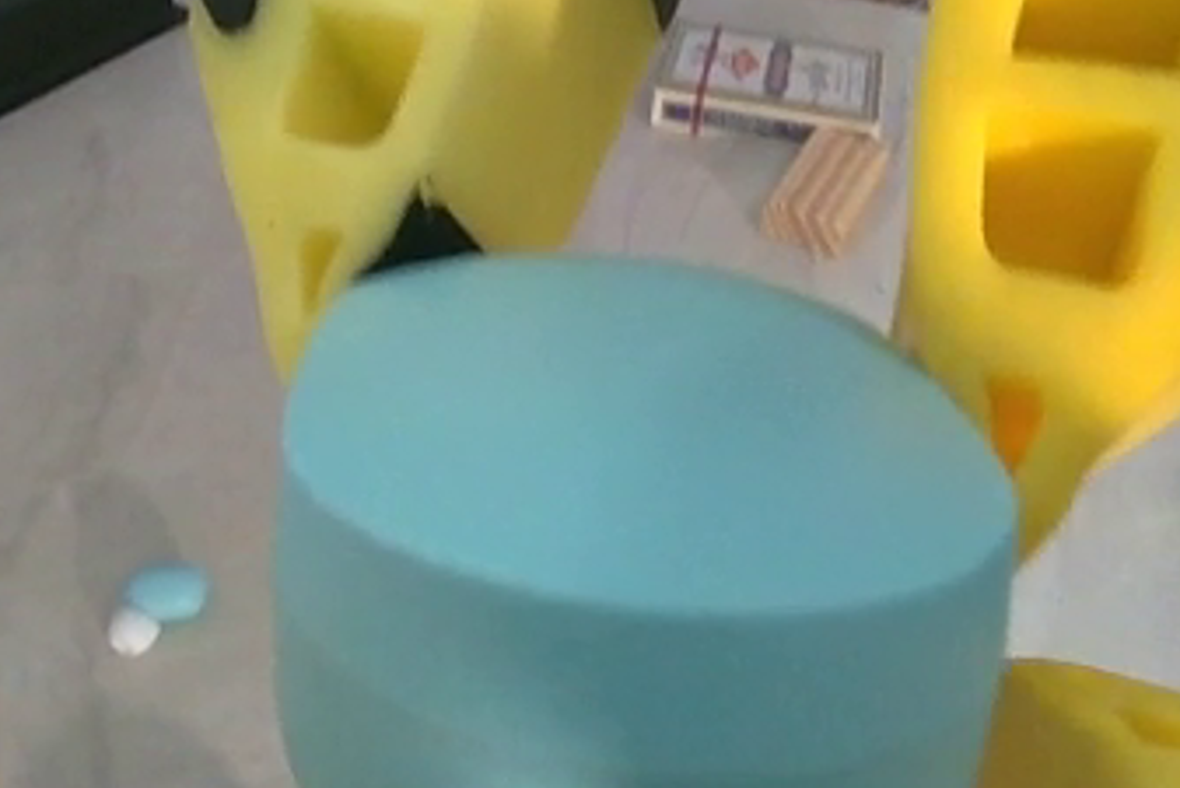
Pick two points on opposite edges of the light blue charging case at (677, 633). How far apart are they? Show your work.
True span ≈ 3.5 cm
Edges: (279, 603), (1001, 658)
Apparent span = √((1001 − 279)² + (658 − 603)²) = 724 px
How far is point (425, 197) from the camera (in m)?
0.103
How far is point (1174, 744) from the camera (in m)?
0.076
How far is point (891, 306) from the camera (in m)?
0.466
